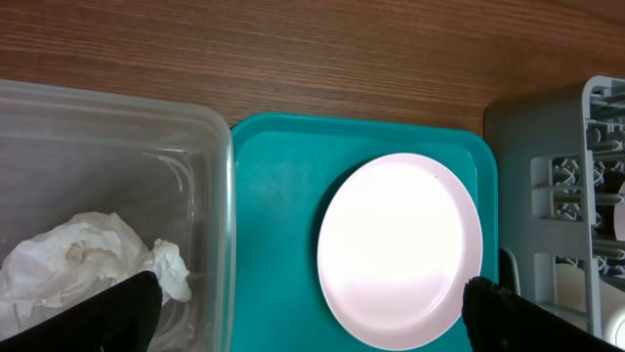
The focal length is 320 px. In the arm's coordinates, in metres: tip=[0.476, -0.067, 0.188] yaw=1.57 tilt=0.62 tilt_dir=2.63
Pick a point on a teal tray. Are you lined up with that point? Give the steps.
Teal tray: at (300, 153)
Where the gripper would land if lowered vertically: (237, 231)
Gap right in the image ≈ 0.055 m
Gap up in the image ≈ 0.071 m
Image right, in the arm's axes = (cos(yaw), sin(yaw)) = (cos(1.57), sin(1.57)) = (0.001, 1.000)
Image up, in the arm's axes = (-sin(yaw), cos(yaw)) = (-1.000, 0.001)
Move = gap right × image right + gap up × image up = 0.055 × (0.001, 1.000) + 0.071 × (-1.000, 0.001) = (-0.071, 0.055) m
New position = tip + move = (0.476, -0.067) + (-0.071, 0.055) = (0.405, -0.012) m
Length of the move = √((-0.071)² + 0.055²) = 0.090 m
Lined up (within 0.02 m)? 0.090 ≥ 0.02, so no
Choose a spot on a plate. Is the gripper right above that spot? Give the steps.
Plate: at (400, 248)
Where the gripper would land if lowered vertically: (237, 231)
Gap right in the image ≈ 0.164 m
Gap up in the image ≈ -0.021 m
Image right, in the arm's axes = (cos(yaw), sin(yaw)) = (cos(1.57), sin(1.57)) = (0.001, 1.000)
Image up, in the arm's axes = (-sin(yaw), cos(yaw)) = (-1.000, 0.001)
Move = gap right × image right + gap up × image up = 0.164 × (0.001, 1.000) + (-0.021) × (-1.000, 0.001) = (0.021, 0.164) m
New position = tip + move = (0.476, -0.067) + (0.021, 0.164) = (0.497, 0.097) m
Length of the move = √(0.021² + 0.164²) = 0.165 m
Lined up (within 0.02 m)? 0.165 ≥ 0.02, so no
